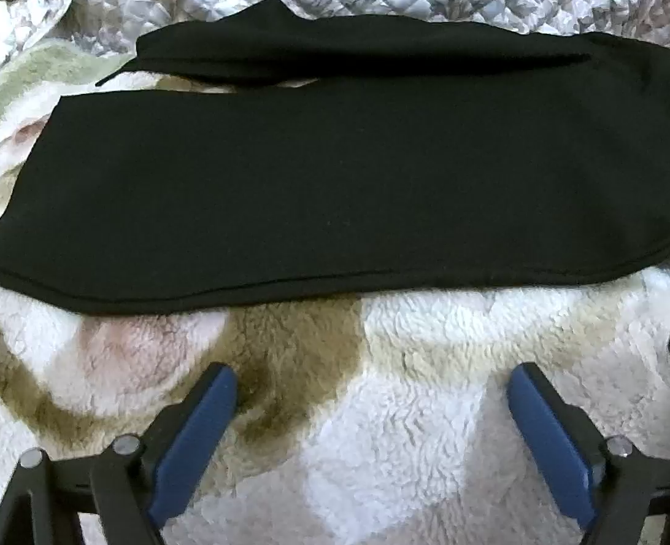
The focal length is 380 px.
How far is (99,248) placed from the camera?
0.487ft

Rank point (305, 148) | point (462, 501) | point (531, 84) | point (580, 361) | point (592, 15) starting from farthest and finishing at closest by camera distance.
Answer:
point (592, 15) > point (531, 84) > point (305, 148) > point (580, 361) > point (462, 501)

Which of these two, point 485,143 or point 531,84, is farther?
point 531,84

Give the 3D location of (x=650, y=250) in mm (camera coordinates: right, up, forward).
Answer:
(128, 8, 114)

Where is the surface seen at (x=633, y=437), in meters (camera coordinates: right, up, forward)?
(0.097, -0.057, 0.087)

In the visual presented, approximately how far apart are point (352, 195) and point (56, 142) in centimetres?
19.0

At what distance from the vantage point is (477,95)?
0.206 m

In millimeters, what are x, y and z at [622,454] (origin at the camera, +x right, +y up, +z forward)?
(62, -41, 58)

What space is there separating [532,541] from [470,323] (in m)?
0.076

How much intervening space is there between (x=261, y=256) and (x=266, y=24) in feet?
0.792

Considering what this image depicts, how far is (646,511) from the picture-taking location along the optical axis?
1.62 inches

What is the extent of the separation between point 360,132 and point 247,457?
15.8cm

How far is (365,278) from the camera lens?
0.130 m

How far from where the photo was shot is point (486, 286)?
12.8cm

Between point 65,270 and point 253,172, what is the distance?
0.103 metres

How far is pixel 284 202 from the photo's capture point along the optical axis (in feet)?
0.511

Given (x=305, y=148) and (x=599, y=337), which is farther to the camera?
(x=305, y=148)

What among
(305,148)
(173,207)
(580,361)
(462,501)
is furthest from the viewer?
(305,148)

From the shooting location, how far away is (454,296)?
128 millimetres

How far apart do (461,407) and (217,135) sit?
176 millimetres

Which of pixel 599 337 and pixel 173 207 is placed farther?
pixel 173 207

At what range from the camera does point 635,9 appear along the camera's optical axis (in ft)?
0.956

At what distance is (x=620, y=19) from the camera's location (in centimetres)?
31.3
